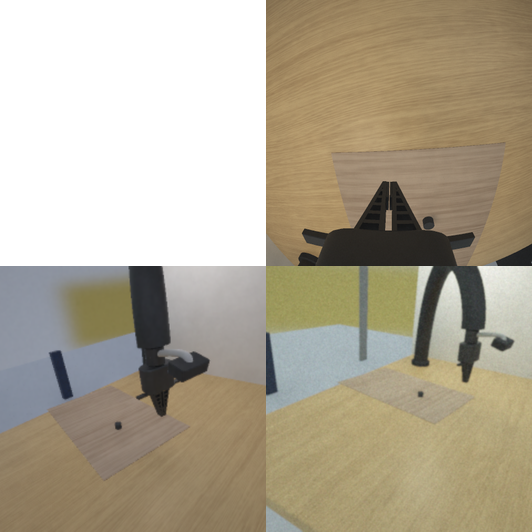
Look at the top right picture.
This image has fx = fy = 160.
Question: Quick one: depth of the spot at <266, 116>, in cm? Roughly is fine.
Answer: Roughly 22 cm.

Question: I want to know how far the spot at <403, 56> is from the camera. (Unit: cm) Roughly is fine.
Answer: I'd say 20 cm.

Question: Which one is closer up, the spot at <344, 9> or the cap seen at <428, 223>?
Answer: The closer one is the spot at <344, 9>.

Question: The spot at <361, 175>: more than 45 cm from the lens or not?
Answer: no

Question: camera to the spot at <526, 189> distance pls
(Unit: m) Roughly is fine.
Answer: About 0.25 m from the camera.

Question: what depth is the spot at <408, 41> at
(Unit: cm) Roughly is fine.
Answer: The camera is 19 cm from the spot at <408, 41>.

